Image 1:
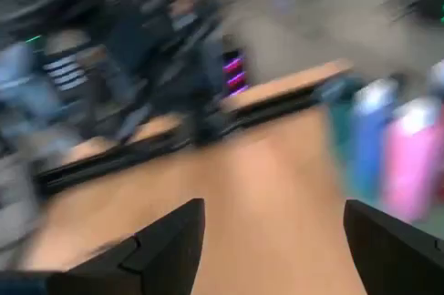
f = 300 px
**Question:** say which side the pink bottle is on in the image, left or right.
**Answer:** right

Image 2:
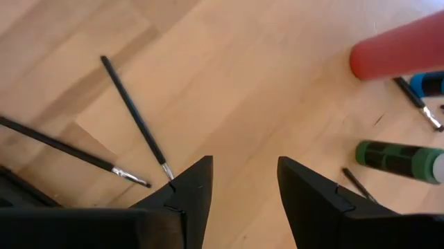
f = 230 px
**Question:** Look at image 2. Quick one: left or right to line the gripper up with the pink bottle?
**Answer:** right

